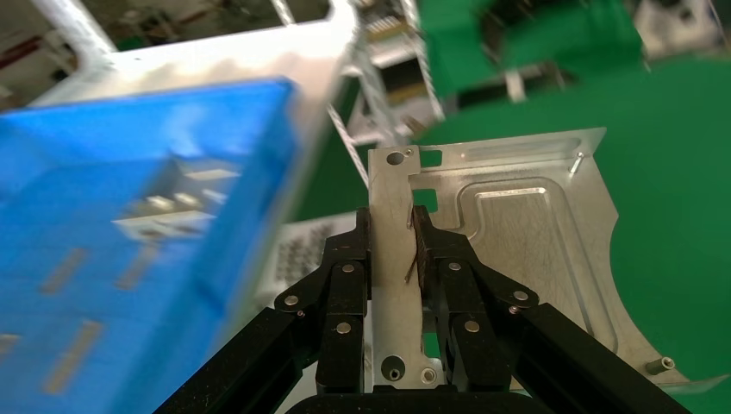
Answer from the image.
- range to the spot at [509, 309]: 0.103 meters
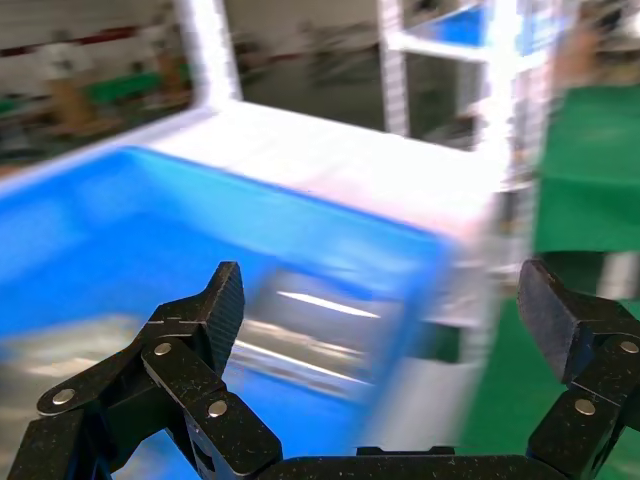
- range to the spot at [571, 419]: 0.078 meters
